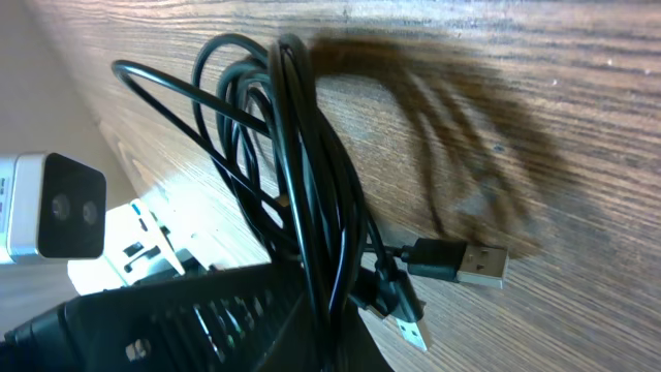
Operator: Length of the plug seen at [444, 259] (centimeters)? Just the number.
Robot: 3.3
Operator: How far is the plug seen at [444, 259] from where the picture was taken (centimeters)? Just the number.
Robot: 10.9
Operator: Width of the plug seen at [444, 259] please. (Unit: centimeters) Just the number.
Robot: 1.3
